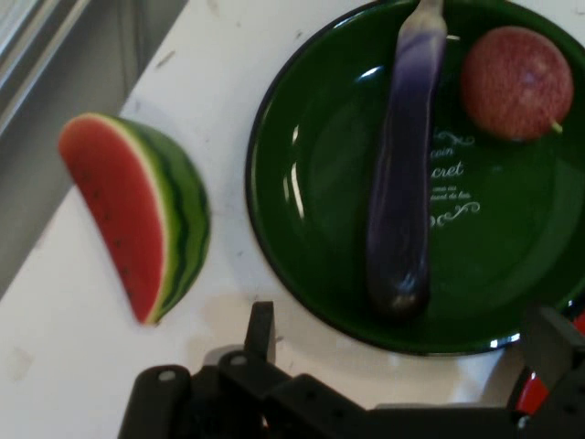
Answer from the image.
am i right that point (29, 26) is further from camera than point (439, 303)
Answer yes or no.

yes

Depth estimate for point (388, 104), please.

That's 34.3 cm.

Which has the larger depth value, point (165, 188) or point (154, 78)?

Probably point (154, 78).

Depth of point (17, 26) from the viewer?

Approximately 48.2 cm.

